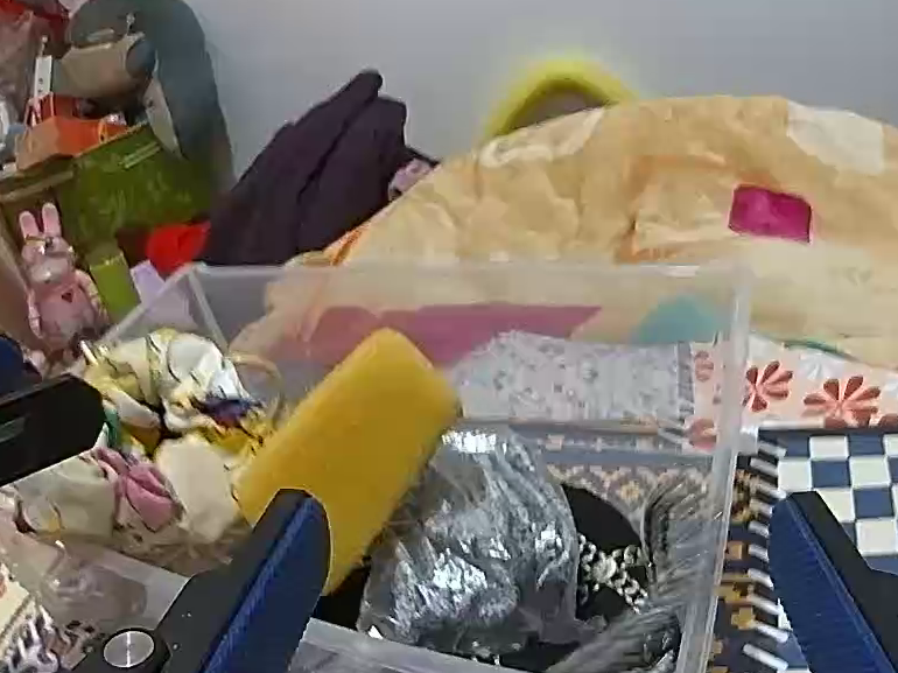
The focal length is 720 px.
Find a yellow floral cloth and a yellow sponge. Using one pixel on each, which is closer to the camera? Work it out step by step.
Yellow floral cloth: pixel (156, 367), depth ≈ 21.1 cm
Yellow sponge: pixel (356, 449), depth ≈ 17.0 cm
Comparison: 17.0 < 21.1
Closer: yellow sponge
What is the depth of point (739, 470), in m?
0.259
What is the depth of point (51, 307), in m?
0.978
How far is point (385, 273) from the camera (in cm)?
28.2
